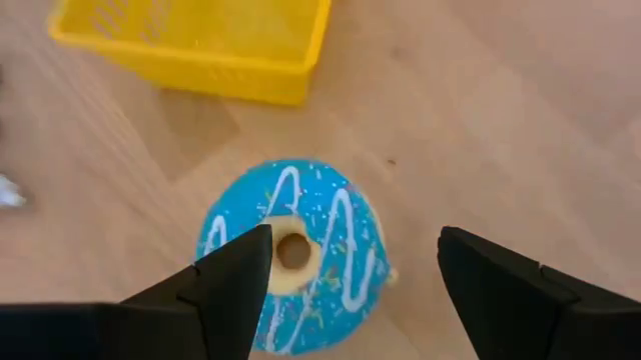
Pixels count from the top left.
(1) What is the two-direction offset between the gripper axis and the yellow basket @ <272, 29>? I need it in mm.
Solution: It's 39 millimetres left and 73 millimetres up in the gripper's frame.
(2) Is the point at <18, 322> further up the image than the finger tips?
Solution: No.
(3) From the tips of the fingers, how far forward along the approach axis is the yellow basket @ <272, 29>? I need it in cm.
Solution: 11.2 centimetres.
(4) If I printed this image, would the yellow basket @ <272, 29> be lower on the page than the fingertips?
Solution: No.
